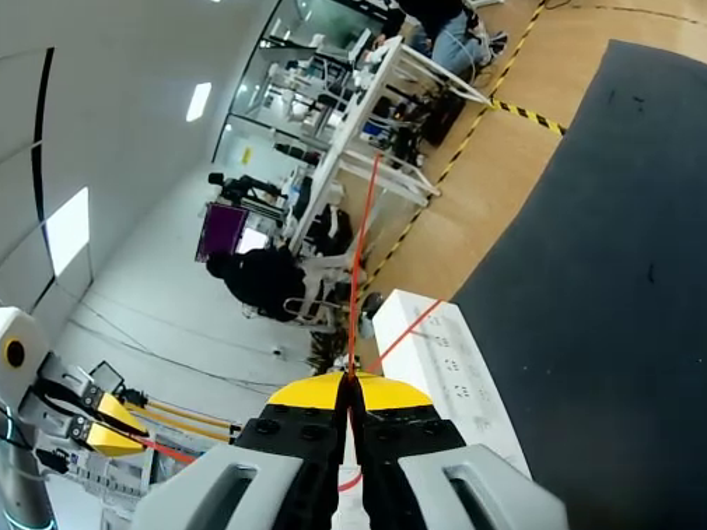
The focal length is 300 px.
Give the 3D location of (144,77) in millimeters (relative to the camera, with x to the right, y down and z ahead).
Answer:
(-2022, -1770, 1875)

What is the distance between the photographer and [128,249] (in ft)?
9.452

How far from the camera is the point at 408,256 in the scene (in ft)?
6.698

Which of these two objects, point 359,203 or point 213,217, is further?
point 359,203

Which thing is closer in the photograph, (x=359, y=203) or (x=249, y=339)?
(x=249, y=339)

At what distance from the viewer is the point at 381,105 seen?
2.855 meters

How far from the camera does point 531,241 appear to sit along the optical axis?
0.311m

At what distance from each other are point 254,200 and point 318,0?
4.207m

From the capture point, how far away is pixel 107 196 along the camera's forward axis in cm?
219.5

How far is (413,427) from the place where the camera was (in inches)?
2.59

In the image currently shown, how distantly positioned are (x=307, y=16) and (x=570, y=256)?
608.7 cm

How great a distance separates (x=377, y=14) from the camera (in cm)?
398.2

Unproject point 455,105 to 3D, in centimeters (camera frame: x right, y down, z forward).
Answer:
(75.5, -115.6, 184.3)

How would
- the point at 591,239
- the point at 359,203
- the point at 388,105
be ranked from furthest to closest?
the point at 359,203 → the point at 388,105 → the point at 591,239

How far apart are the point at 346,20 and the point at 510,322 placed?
599.6 cm

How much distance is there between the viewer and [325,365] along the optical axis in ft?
8.645

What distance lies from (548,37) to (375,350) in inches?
95.39

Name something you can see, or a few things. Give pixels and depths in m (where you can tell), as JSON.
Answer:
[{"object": "thin red strand", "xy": [357, 256]}, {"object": "block", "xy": [448, 358], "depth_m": 0.300}]
